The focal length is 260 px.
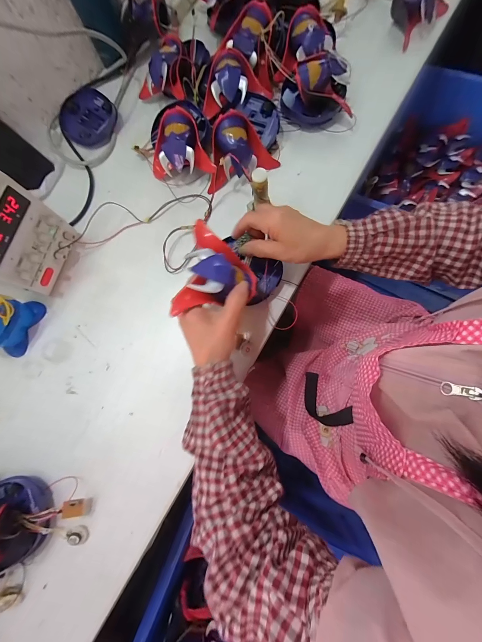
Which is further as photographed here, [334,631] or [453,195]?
[453,195]

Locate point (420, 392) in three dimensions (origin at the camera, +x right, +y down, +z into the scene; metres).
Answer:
(0.152, 0.061, 0.222)

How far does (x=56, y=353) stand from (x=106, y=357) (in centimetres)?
8.7

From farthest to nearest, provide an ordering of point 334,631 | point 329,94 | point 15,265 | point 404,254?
1. point 329,94
2. point 15,265
3. point 404,254
4. point 334,631

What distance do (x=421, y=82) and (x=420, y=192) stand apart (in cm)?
24.6

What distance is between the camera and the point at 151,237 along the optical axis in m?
0.46

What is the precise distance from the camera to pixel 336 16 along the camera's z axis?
1.583 feet

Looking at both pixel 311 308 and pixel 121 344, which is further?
pixel 311 308

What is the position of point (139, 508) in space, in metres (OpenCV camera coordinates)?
(-0.139, 0.258, 0.360)

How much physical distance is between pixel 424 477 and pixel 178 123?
54.6 centimetres

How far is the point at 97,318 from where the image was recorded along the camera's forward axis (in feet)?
1.43

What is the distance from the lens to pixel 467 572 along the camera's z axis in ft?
0.45

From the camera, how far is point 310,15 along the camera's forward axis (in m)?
0.44

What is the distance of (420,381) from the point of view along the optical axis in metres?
0.22

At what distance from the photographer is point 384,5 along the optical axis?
0.52 meters

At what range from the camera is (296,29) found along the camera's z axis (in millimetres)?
442

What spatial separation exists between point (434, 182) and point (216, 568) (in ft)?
2.88

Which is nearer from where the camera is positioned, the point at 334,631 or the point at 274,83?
the point at 334,631

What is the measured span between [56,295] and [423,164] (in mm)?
898

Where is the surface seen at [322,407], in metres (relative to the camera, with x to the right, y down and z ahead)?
(0.147, 0.155, 0.469)

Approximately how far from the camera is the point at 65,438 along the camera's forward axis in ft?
1.29

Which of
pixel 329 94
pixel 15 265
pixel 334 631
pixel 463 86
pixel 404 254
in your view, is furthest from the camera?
pixel 463 86

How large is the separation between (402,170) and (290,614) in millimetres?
865
